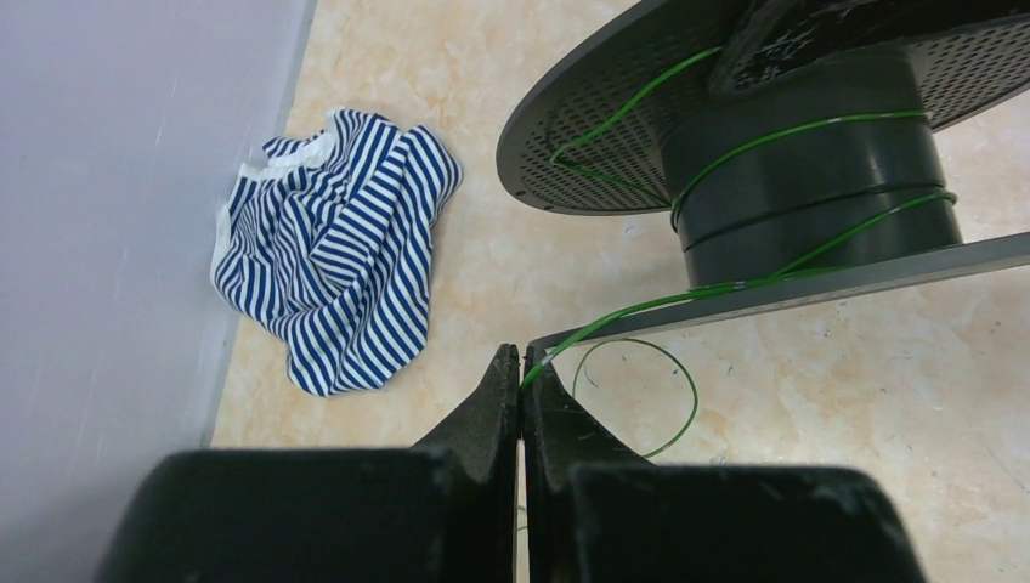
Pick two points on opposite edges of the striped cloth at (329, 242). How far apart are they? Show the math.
Actual span ≈ 22.9 cm
Edge pixels: (299, 386), (358, 111)
Span in the image = √((358 - 299)² + (386 - 111)²) = 281 px
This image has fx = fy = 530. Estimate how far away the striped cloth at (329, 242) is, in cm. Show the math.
Depth = focal length × actual span / span in the image = 530 × 22.9 / 281 = 43.2 cm
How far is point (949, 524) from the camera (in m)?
0.29
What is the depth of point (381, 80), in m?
0.47
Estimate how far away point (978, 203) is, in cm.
30.2
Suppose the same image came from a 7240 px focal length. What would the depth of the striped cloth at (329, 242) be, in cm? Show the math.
Depth = focal length × actual span / span in the image = 7240 × 22.9 / 281 = 590.0 cm
